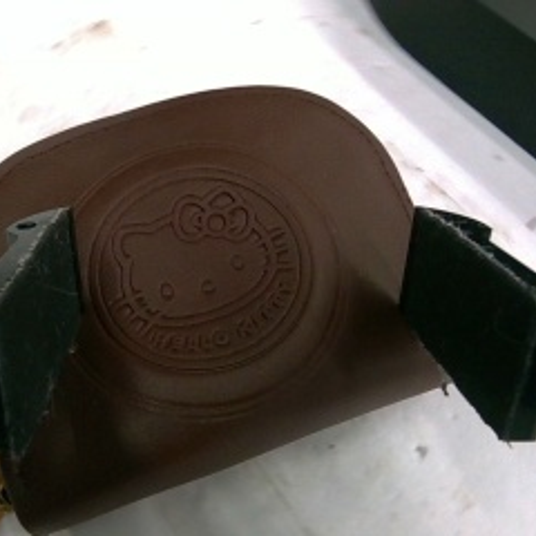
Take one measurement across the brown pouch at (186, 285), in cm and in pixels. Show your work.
Actual size: about 8.0 cm
Edges: (123, 114), (250, 456)
Size in pixels = sqrt((250 - 123)^2 + (456 - 114)^2) = 365 px
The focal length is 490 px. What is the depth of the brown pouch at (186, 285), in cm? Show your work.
Distance = focal length * actual size / size in pixels = 490 * 8.0 / 365 = 10.7 cm
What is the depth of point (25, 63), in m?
0.169
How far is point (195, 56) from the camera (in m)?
0.175
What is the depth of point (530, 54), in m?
0.146
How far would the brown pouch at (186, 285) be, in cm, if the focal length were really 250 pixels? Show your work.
Distance = focal length * actual size / size in pixels = 250 * 8.0 / 365 = 5.5 cm
